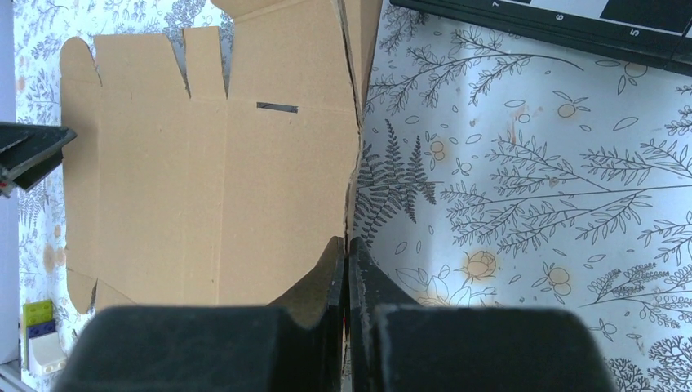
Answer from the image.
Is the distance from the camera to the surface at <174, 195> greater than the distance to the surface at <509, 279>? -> Yes.
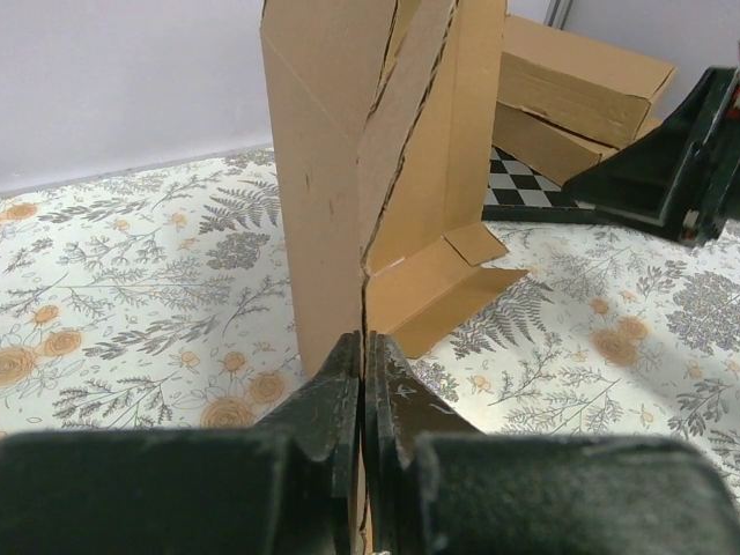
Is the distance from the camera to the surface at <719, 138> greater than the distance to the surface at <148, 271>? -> No.
